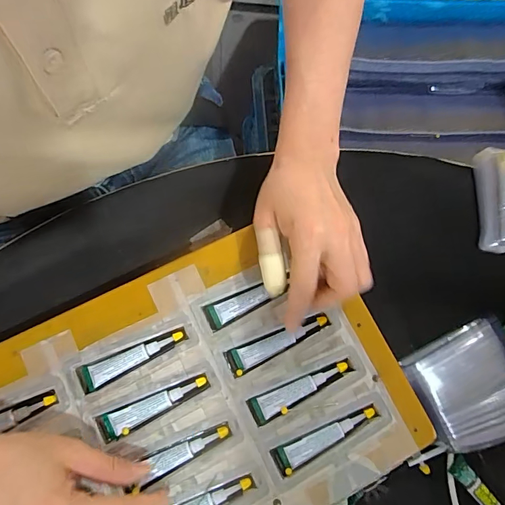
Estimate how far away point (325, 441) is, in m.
0.329
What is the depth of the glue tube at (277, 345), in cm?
34.1
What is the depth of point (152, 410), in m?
0.325
